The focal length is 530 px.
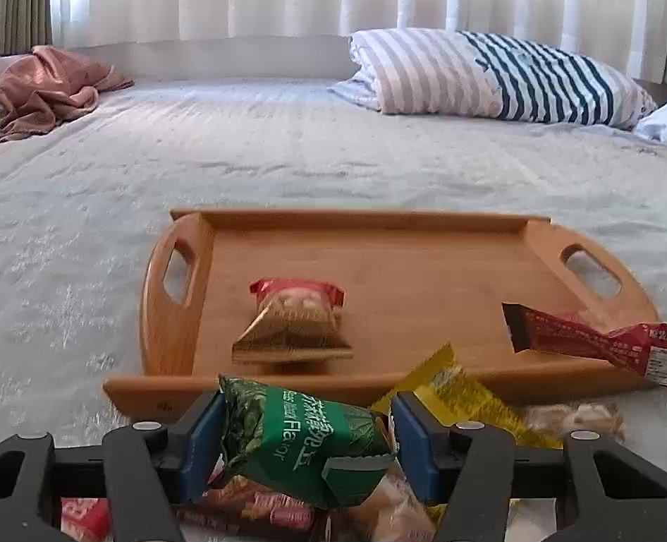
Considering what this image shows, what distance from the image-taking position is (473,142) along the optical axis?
0.95 metres

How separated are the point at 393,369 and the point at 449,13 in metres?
1.55

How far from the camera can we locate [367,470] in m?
0.13

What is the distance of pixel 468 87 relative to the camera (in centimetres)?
118.8

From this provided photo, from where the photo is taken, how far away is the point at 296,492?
133mm

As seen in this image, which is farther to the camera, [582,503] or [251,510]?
[251,510]

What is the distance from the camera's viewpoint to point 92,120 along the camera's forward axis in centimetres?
97.0

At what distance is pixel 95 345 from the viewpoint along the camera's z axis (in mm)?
310

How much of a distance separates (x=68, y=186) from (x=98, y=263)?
0.24m

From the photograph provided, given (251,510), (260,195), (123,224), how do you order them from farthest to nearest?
(260,195) > (123,224) > (251,510)

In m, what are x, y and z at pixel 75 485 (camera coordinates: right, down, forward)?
(-0.050, 0.042, 0.088)

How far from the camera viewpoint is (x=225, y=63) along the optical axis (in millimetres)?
1587

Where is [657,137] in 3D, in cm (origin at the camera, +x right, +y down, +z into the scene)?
(89.6, -36.5, 121.9)

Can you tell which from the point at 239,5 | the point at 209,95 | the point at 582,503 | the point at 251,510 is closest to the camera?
the point at 582,503

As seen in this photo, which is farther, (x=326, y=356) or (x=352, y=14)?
(x=352, y=14)

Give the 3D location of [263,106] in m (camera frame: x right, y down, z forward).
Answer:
(-0.158, -0.375, 1.151)

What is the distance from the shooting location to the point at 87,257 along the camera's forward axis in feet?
1.37

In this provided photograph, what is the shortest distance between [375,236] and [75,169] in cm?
45.3

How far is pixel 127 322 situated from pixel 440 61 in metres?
1.10

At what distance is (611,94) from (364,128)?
31.97 inches

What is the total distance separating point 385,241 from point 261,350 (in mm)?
220

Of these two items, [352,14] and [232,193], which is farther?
[352,14]

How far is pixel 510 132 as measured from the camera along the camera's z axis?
1100mm
